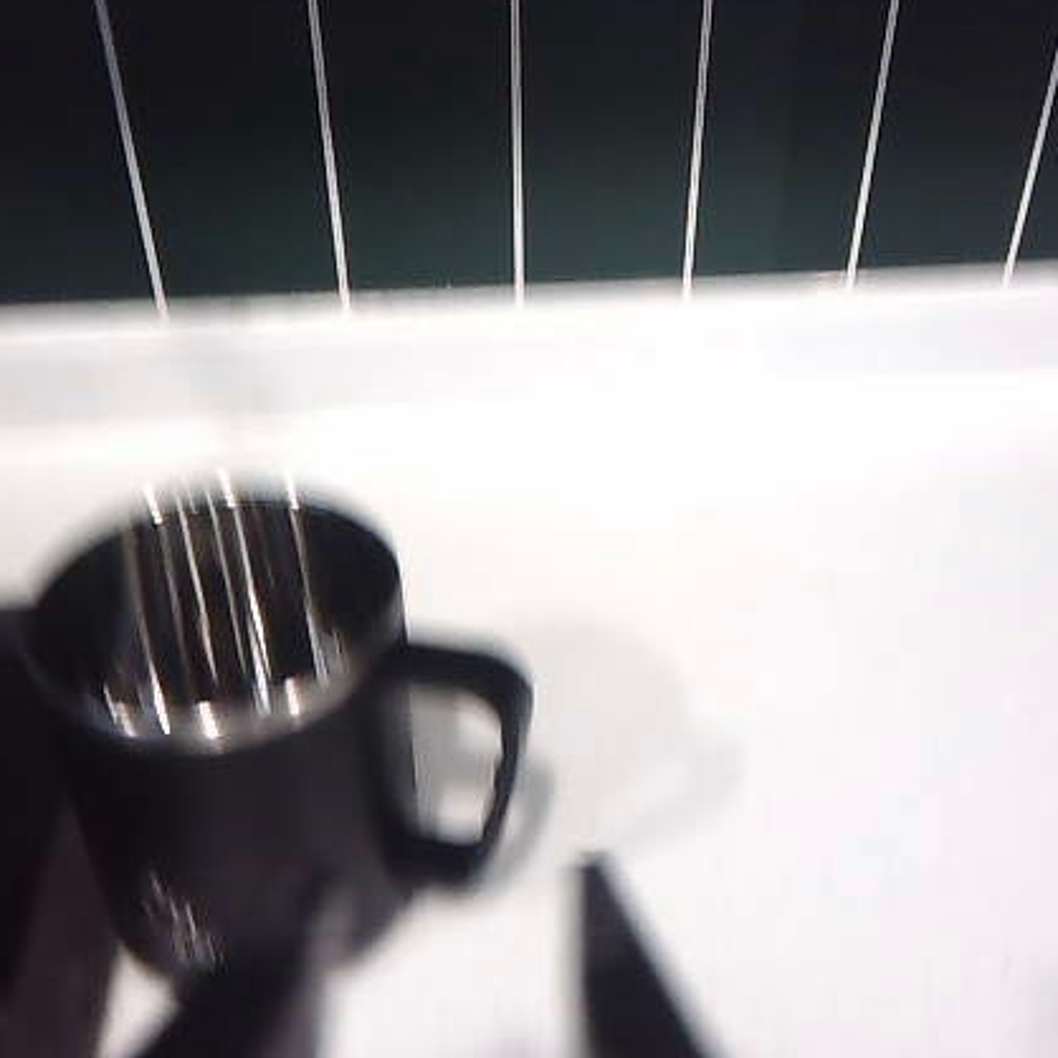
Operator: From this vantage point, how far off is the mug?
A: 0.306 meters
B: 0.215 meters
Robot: A
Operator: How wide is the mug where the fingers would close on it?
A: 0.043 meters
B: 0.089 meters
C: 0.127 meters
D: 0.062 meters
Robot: B
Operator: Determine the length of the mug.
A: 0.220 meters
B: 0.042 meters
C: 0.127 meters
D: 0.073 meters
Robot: C
